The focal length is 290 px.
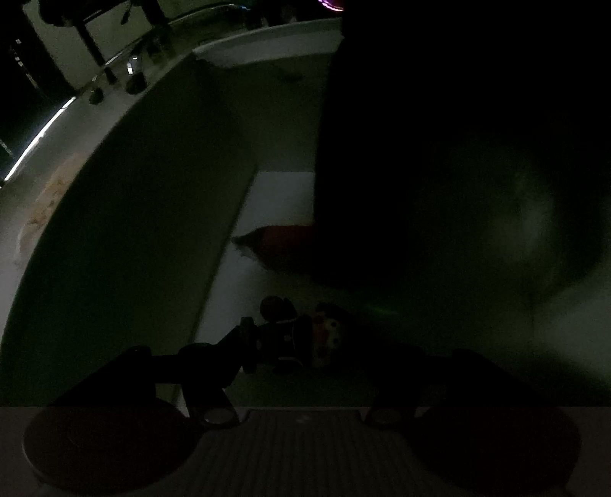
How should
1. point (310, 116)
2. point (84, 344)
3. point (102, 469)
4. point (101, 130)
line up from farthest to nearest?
1. point (101, 130)
2. point (310, 116)
3. point (84, 344)
4. point (102, 469)

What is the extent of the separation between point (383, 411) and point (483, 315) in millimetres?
142

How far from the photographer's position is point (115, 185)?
0.126 meters

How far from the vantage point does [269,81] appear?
0.172 metres

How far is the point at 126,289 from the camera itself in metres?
0.141

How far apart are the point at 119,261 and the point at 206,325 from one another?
84mm

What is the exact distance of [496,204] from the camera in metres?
0.193

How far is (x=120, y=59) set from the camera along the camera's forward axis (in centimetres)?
63.6

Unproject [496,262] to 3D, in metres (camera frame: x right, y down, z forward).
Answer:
(0.140, -0.002, 0.175)

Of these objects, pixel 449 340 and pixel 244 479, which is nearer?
pixel 244 479

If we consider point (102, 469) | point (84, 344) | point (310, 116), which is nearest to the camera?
point (102, 469)

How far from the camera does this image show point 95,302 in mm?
121

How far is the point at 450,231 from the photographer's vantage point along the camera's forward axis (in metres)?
0.193

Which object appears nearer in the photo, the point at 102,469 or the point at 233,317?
the point at 102,469

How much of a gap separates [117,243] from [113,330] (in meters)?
0.049

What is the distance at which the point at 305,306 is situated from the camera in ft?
0.624

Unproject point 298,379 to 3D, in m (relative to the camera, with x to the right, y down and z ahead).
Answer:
(-0.003, 0.072, 0.170)

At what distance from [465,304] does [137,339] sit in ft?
0.691

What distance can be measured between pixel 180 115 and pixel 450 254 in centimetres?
21.1

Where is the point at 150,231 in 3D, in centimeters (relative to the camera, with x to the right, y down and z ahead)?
(-9.3, -2.0, 15.5)

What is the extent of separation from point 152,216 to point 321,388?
0.147 meters

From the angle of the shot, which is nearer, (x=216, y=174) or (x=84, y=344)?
(x=84, y=344)

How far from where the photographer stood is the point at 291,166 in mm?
244
